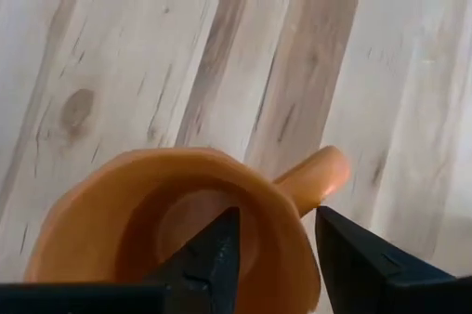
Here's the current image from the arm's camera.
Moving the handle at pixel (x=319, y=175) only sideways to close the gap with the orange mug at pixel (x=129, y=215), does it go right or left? Left.
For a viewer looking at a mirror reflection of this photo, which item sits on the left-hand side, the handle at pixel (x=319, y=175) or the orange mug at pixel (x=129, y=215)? The handle.
